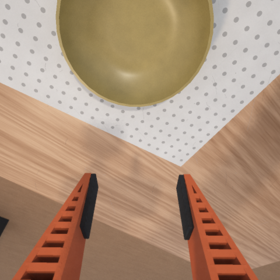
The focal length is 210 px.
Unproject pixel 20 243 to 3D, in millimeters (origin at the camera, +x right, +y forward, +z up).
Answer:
(-1251, 2178, -1087)

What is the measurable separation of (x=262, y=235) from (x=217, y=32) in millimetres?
503

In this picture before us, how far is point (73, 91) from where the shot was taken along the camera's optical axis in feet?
0.919

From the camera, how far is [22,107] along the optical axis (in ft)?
0.972

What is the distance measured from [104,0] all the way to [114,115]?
141 millimetres

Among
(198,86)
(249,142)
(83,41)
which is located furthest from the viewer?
(249,142)

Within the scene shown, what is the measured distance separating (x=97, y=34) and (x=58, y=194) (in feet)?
1.063

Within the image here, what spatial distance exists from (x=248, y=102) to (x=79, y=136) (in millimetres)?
252

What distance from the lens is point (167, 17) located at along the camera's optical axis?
22.0 cm

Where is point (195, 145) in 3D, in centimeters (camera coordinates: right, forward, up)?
(8.9, 33.6, -0.9)

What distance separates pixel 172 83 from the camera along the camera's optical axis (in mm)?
244

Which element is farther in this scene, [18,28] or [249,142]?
[249,142]

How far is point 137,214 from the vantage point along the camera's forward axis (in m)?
0.469

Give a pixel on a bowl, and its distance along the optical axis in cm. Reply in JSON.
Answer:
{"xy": [135, 46], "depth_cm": 23.9}

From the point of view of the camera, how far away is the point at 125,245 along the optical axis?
215.9 centimetres

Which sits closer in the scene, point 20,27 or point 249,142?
point 20,27

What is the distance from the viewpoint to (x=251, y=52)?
0.245m

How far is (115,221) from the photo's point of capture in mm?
488
